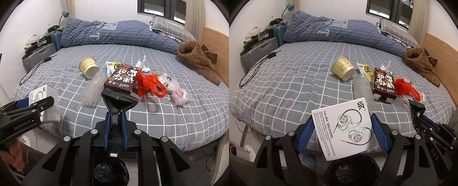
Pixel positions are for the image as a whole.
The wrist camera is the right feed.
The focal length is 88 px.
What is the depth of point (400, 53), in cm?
80.8
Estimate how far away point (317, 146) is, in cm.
19.6
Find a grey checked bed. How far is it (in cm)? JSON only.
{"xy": [293, 80], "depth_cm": 30.4}
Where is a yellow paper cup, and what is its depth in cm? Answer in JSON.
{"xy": [343, 68], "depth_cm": 30.3}
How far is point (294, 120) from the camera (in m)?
0.20
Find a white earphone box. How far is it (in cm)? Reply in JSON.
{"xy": [345, 128], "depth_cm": 9.8}
